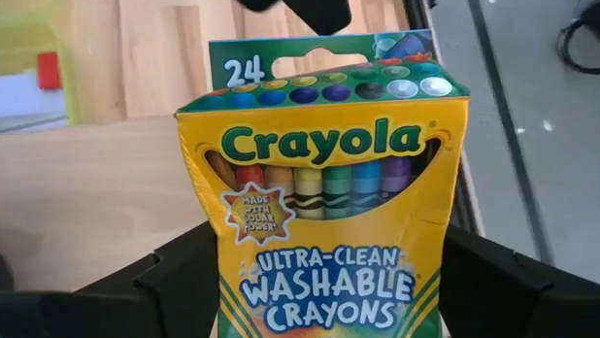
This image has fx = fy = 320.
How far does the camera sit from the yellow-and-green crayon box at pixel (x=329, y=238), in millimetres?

84 mm

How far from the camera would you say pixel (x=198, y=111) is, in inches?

3.0 in

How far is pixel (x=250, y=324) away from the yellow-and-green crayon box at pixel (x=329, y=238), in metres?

0.033 m

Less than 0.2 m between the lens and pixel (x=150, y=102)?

no

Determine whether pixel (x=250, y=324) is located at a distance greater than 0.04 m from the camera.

yes

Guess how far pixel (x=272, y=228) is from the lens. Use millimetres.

84 mm

